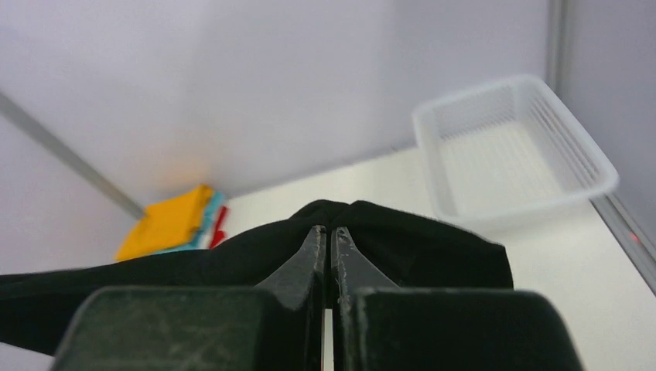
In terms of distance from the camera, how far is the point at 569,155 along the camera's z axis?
59.4 cm

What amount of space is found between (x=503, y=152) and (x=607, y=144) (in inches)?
7.05

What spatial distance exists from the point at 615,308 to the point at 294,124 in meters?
0.682

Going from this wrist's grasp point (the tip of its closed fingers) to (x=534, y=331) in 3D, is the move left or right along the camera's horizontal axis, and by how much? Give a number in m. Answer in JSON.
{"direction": "right", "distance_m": 0.020}

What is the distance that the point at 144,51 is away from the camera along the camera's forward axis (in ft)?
2.269

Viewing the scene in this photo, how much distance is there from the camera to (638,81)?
463mm

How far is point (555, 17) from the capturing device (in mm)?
608

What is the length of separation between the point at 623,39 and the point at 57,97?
43.37 inches

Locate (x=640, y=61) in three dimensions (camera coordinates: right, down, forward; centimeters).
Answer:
(42.0, -17.4, 45.0)

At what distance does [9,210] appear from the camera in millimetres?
760

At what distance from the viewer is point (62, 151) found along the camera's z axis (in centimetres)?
87.9

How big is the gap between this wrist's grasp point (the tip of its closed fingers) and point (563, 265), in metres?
0.536

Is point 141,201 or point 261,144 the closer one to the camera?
point 261,144

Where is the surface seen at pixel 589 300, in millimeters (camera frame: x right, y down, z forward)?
(374, 161, 478)

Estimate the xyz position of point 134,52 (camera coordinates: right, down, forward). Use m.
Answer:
(-0.411, -0.286, 0.694)

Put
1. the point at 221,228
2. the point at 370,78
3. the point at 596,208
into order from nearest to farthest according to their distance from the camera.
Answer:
the point at 596,208 < the point at 370,78 < the point at 221,228

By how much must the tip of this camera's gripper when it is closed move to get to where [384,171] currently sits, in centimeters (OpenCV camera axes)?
(13.1, -6.1, 67.6)

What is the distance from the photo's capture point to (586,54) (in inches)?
22.31

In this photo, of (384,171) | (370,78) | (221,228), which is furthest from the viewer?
(221,228)

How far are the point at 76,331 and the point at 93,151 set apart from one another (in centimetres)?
107.2

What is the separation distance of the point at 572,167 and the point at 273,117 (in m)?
0.620

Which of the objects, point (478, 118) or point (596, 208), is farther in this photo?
point (478, 118)

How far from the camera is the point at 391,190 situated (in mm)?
776

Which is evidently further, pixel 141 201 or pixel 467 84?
pixel 141 201

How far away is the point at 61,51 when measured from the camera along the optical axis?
69.5cm

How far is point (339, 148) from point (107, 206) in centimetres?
71.6

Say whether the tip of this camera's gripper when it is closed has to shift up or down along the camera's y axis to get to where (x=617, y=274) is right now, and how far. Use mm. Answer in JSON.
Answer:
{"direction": "down", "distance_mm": 108}
